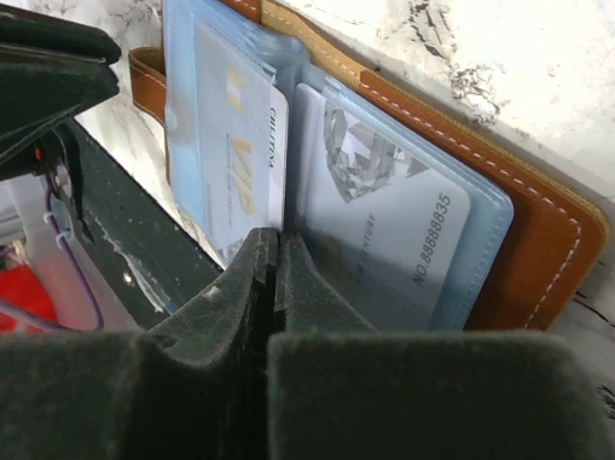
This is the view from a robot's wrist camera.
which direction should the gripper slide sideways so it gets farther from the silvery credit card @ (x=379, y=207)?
Left.
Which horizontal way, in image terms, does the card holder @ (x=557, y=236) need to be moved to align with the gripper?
Left.
